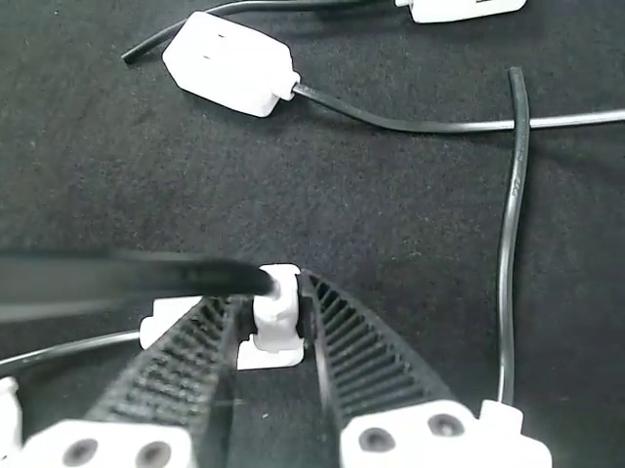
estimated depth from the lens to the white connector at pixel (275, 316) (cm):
12.1
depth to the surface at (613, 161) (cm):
16.9
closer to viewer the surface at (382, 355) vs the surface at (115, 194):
surface at (382, 355)
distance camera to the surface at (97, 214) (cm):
18.6
